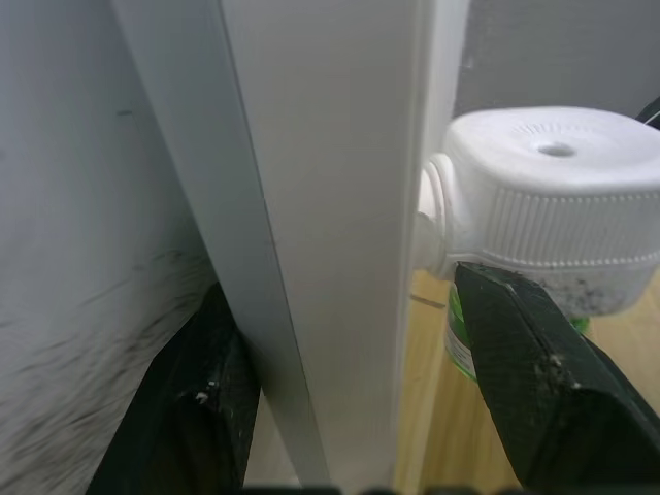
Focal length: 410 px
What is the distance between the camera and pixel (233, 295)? Approximately 6.7 cm
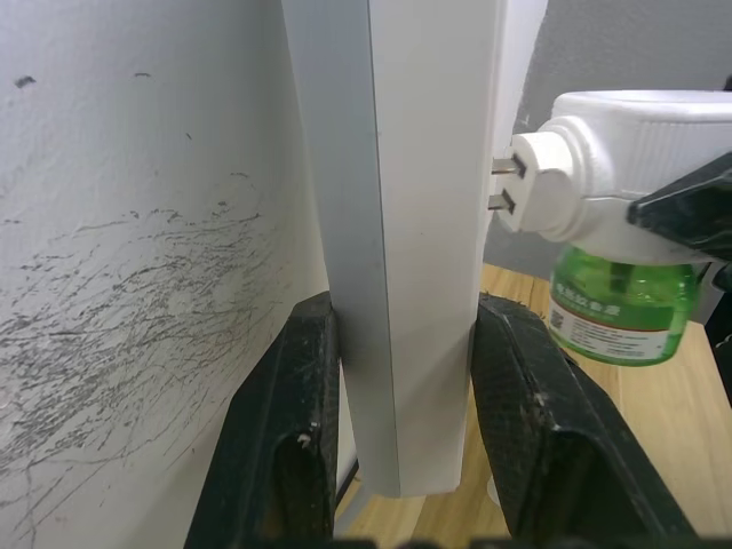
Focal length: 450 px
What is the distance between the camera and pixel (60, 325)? Approximately 7.9 cm
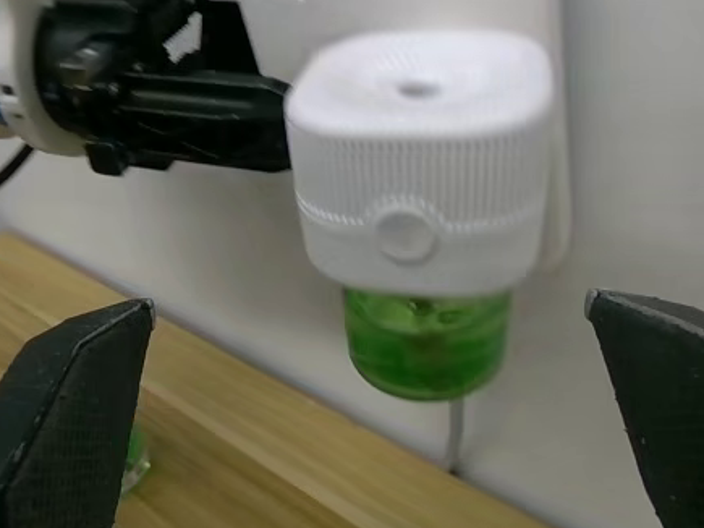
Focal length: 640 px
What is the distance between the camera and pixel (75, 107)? Approximately 18.8 cm
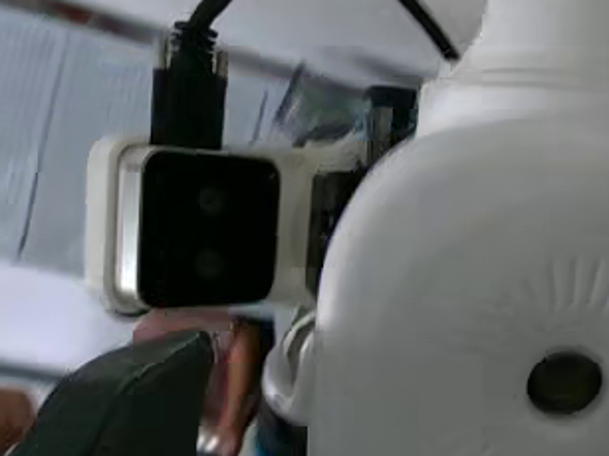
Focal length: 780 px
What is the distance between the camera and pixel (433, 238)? Approximately 8.0 cm
